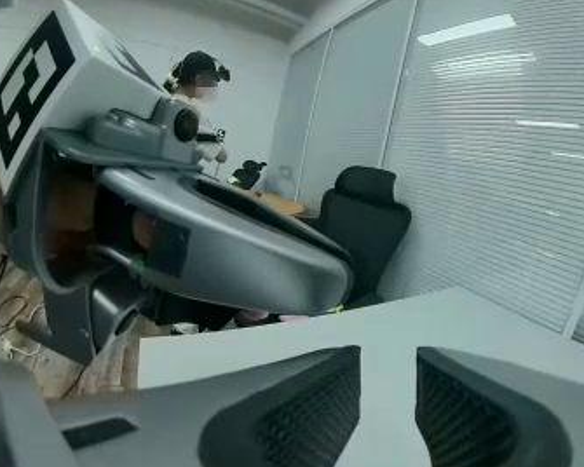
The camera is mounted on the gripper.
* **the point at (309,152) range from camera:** 211 centimetres.
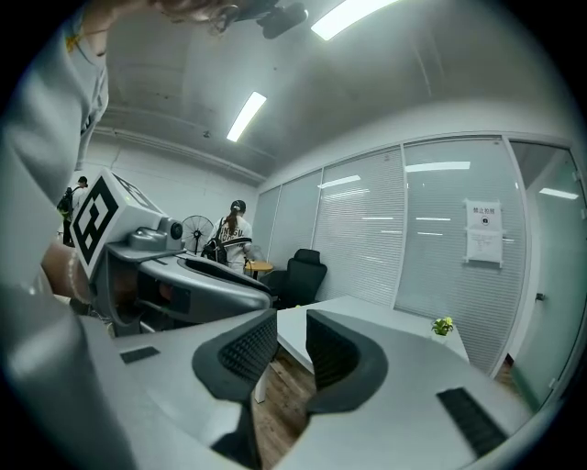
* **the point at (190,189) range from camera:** 247 centimetres.
